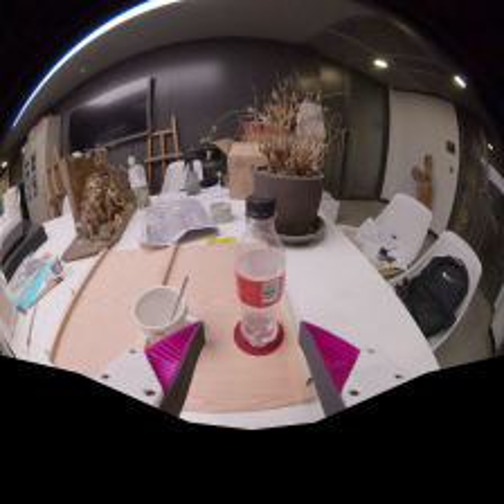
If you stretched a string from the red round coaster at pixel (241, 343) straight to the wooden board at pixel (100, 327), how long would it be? 31 centimetres
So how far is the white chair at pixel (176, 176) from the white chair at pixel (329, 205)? 167 centimetres
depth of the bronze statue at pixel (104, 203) 63 centimetres
